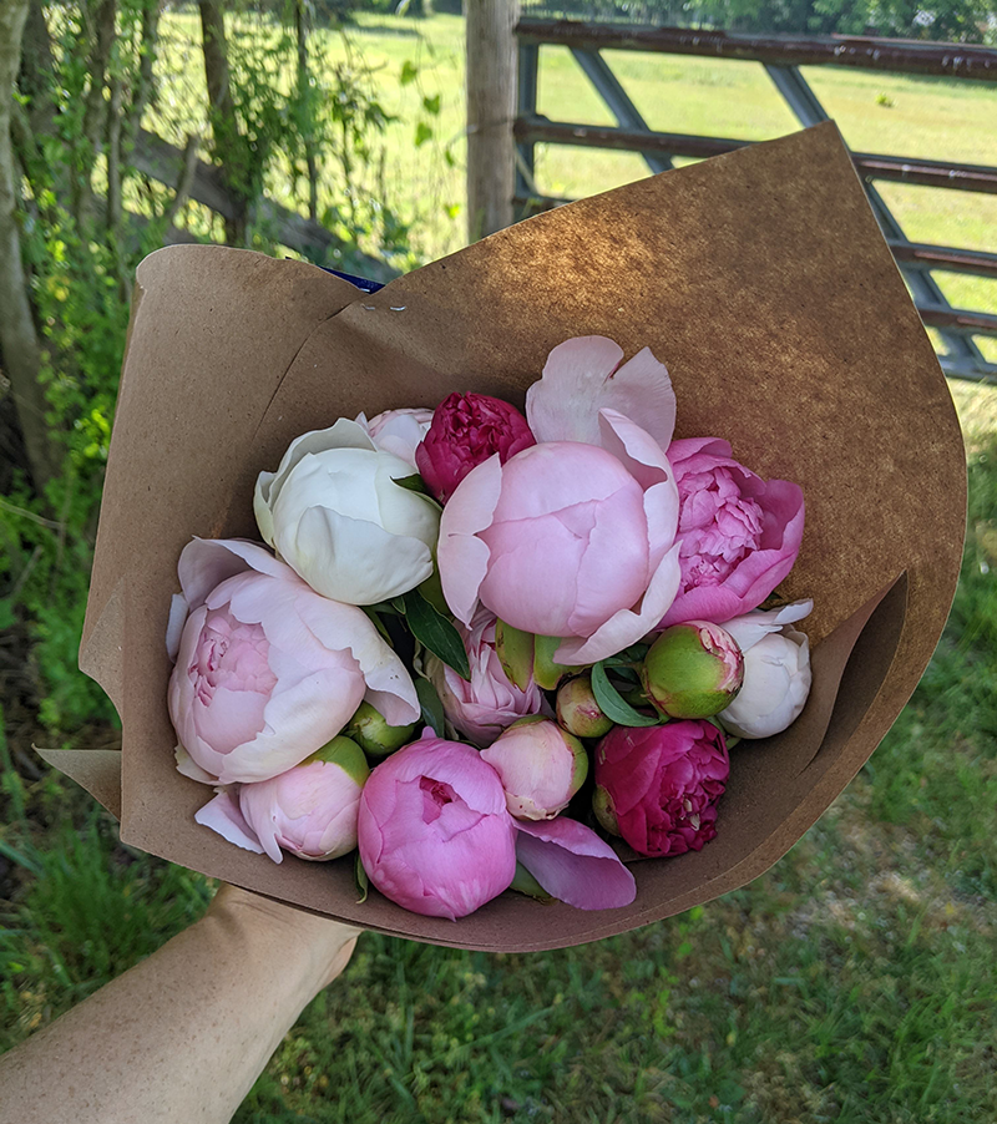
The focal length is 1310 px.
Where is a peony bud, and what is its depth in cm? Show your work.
Position in the image: (295, 806)
Opposite edges: (198, 823), (364, 783)
Size in the image = √((364 − 198)² + (823 − 783)²) = 171 px
Actual size ≈ 6.7 cm
Distance from the camera = focal length × actual size ÷ size in the image = 1310 × 6.7 ÷ 171 = 51.3 cm
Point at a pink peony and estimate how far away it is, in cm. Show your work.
Position in the image: (567, 541)
Opposite edges: (440, 576), (677, 509)
Size in the image = √((677 − 440)² + (576 − 509)²) = 246 px
Actual size ≈ 9.1 cm
Distance from the camera = focal length × actual size ÷ size in the image = 1310 × 9.1 ÷ 246 = 48.5 cm
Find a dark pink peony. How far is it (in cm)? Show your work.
Position in the image: (729, 532)
Opposite edges: (727, 442), (729, 617)
Size in the image = √((729 − 727)² + (617 − 442)²) = 175 px
Actual size ≈ 7.0 cm
Distance from the camera = focal length × actual size ÷ size in the image = 1310 × 7.0 ÷ 175 = 52.4 cm
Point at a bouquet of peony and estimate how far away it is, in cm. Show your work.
Position in the image: (525, 553)
Opposite edges: (45, 753), (942, 379)
Size in the image = √((942 − 45)² + (753 − 379)²) = 972 px
Actual size ≈ 38.9 cm
Distance from the camera = focal length × actual size ÷ size in the image = 1310 × 38.9 ÷ 972 = 52.4 cm
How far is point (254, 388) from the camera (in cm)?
57.7
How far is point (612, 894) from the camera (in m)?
0.501
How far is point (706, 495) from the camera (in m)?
0.525
